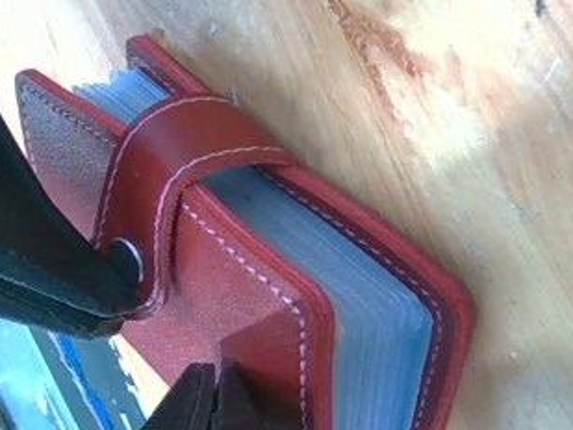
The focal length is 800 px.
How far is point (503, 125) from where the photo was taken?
0.106 metres

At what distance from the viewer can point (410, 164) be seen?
0.402 feet

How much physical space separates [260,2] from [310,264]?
0.158ft

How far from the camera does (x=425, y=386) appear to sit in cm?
12.5

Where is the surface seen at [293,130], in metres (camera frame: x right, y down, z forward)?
(0.001, -0.015, 0.145)

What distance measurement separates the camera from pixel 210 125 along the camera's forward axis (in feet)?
0.457

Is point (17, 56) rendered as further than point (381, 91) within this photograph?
Yes

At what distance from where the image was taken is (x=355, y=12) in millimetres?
121

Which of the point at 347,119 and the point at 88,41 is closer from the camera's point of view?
the point at 347,119

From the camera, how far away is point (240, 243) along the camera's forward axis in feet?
0.394

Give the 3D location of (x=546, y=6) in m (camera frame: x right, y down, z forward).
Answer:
(0.029, -0.024, 0.094)

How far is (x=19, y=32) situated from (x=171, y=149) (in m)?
0.140

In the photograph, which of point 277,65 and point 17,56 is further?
point 17,56

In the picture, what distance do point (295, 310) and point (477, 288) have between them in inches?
1.13

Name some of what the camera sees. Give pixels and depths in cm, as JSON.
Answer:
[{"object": "card holder", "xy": [312, 273], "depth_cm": 11.9}]

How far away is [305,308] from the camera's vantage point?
0.361 feet

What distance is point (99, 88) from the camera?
0.561 feet
